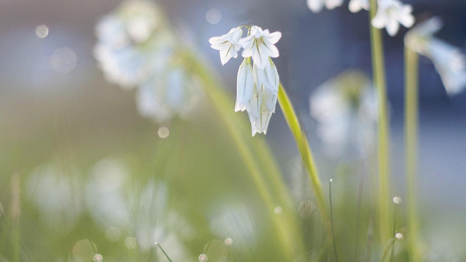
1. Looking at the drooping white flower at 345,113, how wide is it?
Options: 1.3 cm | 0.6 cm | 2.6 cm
2.6 cm
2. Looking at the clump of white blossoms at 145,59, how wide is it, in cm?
3.0 cm.
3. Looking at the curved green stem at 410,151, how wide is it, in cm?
0.3 cm.
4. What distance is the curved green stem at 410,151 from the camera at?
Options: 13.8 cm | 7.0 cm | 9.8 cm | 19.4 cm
19.4 cm
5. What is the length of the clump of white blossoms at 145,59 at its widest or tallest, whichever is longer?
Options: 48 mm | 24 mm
48 mm
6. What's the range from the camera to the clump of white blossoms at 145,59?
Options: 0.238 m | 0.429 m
0.238 m
